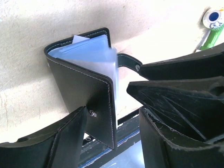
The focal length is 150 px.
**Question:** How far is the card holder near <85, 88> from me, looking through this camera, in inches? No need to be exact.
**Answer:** 5 inches from the camera.

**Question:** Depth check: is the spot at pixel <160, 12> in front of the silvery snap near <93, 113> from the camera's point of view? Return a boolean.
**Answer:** false

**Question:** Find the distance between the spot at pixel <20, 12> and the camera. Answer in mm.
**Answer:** 126 millimetres or so.

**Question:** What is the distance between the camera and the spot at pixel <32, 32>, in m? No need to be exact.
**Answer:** 0.14 metres, roughly.

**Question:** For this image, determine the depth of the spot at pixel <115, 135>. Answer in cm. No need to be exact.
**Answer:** Somewhere near 14 centimetres.

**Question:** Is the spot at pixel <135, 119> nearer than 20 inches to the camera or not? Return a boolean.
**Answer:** true

